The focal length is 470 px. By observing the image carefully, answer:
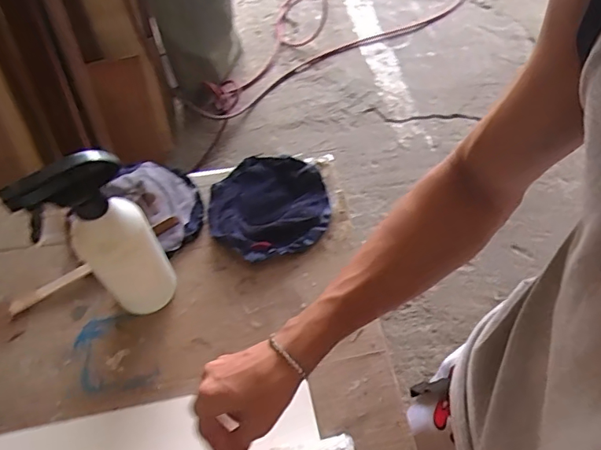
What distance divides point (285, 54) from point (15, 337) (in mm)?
1754

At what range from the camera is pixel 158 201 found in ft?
2.083

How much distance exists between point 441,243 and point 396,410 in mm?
207

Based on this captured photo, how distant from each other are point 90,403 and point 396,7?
2221 millimetres

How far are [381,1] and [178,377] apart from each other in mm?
2193

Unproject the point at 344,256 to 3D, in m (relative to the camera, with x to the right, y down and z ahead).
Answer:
(0.056, 0.040, 0.601)

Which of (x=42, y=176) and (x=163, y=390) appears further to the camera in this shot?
(x=163, y=390)

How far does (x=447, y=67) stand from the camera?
2.025m

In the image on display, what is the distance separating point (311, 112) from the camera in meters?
1.870

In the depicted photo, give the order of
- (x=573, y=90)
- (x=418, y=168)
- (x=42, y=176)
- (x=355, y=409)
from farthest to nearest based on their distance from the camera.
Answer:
(x=418, y=168), (x=355, y=409), (x=42, y=176), (x=573, y=90)

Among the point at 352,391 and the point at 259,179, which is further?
the point at 259,179

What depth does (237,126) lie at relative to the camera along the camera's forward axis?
1.829 meters

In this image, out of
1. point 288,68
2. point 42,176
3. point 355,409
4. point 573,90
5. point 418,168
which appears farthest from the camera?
point 288,68

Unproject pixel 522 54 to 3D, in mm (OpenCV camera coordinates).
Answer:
(949, -727, 2025)

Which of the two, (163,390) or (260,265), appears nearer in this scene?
(163,390)

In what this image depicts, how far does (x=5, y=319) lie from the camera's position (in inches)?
21.50

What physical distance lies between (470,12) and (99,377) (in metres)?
2.289

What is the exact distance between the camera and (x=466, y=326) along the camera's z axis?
1.364 meters

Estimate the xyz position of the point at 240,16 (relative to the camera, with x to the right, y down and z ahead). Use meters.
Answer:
(-0.277, -0.963, 2.185)

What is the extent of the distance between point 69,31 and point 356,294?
1258 millimetres

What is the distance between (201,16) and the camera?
1.683 metres

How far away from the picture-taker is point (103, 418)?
0.495 m

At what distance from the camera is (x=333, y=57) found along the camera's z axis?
6.715 ft
